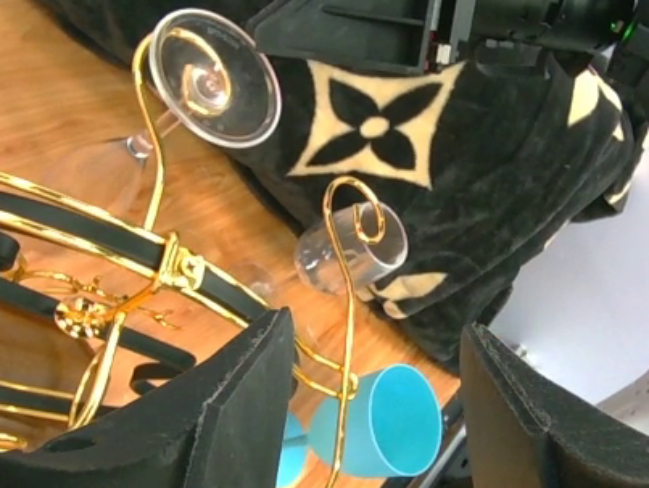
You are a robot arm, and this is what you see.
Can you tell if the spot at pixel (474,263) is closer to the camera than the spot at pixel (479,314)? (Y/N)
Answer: Y
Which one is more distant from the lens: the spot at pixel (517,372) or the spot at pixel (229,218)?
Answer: the spot at pixel (229,218)
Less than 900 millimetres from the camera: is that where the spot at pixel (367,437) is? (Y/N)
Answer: Y
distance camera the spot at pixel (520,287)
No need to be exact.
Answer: 910 millimetres
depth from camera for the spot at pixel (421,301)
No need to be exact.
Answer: 656 millimetres
